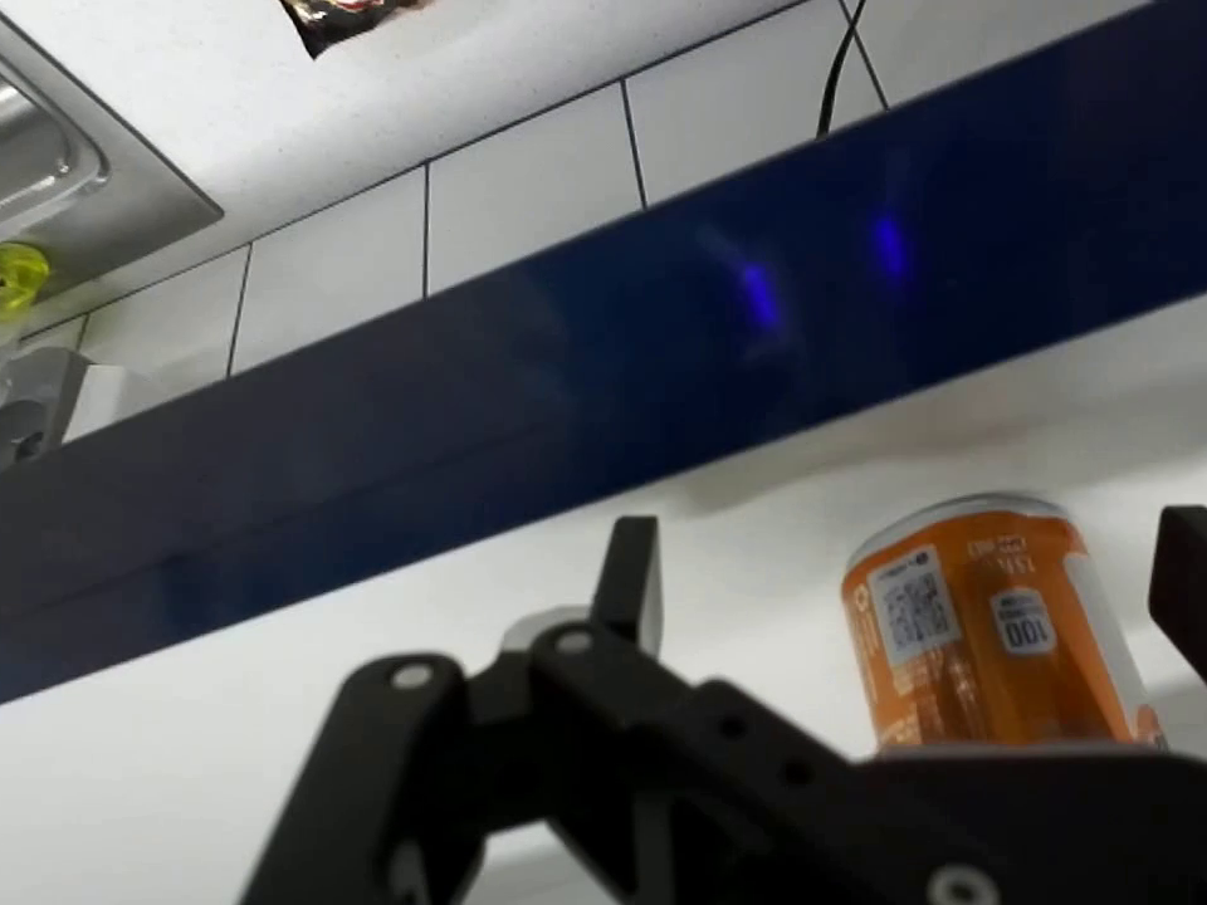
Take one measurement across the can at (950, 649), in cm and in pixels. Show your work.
True size ≈ 5.2 cm
Opposite edges: (861, 672), (1109, 610)
Size in the image = √((1109 - 861)² + (672 - 610)²) = 256 px
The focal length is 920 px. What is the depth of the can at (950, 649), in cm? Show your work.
Depth = focal length × true size / size in the image = 920 × 5.2 / 256 = 18.7 cm
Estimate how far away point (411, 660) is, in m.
0.109
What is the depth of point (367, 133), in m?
0.830
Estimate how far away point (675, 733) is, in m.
0.092
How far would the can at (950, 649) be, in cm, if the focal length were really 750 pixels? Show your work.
Depth = focal length × true size / size in the image = 750 × 5.2 / 256 = 15.2 cm
